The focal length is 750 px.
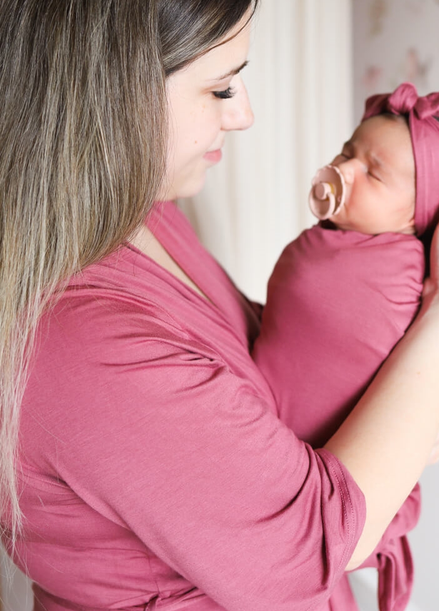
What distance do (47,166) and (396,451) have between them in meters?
0.45

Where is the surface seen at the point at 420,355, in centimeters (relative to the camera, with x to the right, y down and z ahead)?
(22, 6, 84)

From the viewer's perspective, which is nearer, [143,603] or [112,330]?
[112,330]

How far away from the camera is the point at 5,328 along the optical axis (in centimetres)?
72

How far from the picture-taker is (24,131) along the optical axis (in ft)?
2.34

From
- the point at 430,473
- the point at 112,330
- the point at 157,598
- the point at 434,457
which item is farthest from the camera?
the point at 430,473

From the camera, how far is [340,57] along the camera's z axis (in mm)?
1571

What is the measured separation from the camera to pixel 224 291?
1058 mm

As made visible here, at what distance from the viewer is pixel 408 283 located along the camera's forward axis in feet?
3.04

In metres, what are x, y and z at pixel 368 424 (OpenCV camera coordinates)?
(0.16, 0.13, 0.80)

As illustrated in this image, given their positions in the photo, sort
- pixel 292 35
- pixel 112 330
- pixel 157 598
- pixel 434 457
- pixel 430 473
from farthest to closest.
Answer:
pixel 430 473
pixel 292 35
pixel 434 457
pixel 157 598
pixel 112 330

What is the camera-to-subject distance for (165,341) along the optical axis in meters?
0.71

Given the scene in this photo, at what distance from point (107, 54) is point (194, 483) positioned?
402mm

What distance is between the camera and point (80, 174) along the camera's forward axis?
71 cm

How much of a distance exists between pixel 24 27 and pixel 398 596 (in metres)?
0.87

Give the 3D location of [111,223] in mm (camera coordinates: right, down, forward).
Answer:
(-105, -80, 730)

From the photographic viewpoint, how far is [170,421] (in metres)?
0.68

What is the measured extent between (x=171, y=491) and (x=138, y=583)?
185 mm

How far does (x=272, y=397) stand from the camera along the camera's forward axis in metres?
0.98

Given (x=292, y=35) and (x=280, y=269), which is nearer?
(x=280, y=269)

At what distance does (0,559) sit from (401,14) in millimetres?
1418

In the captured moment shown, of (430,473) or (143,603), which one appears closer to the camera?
(143,603)

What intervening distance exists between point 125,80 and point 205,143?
17 cm
